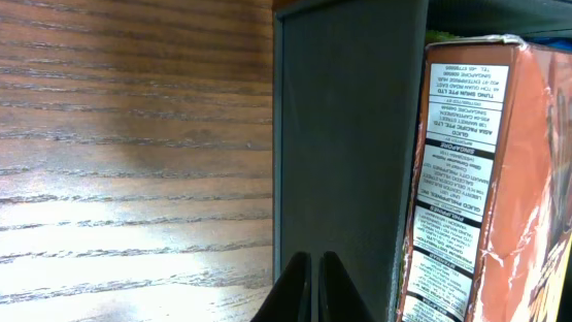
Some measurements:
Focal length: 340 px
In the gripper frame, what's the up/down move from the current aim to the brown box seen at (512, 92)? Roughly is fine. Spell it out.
up by five centimetres
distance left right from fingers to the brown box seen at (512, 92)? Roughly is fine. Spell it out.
right by four centimetres
